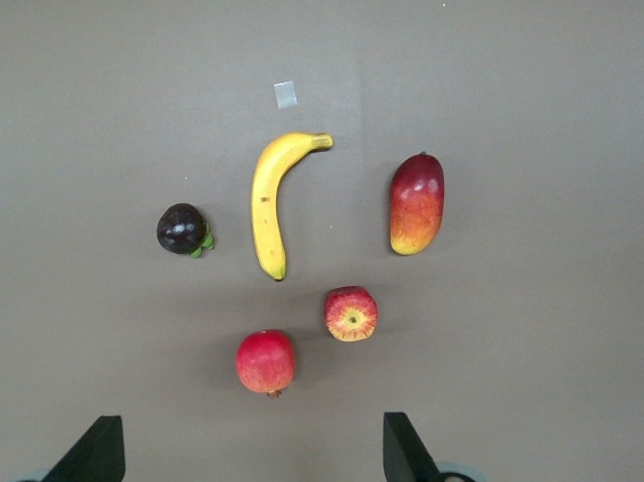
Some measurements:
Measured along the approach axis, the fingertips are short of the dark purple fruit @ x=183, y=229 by 0.362 metres.
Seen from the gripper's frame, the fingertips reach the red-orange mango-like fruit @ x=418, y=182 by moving 0.163 metres to the right, 0.119 metres up and 0.350 metres forward.
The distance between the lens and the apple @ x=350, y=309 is 0.521 metres.
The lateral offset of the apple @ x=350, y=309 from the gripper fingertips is 0.088 metres to the right.
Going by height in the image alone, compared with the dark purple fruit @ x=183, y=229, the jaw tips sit lower.
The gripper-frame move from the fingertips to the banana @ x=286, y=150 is 0.013 metres to the right, 0.157 metres up and 0.368 metres forward.
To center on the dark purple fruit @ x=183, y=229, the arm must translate left.
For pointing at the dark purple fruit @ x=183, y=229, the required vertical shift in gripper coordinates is up.
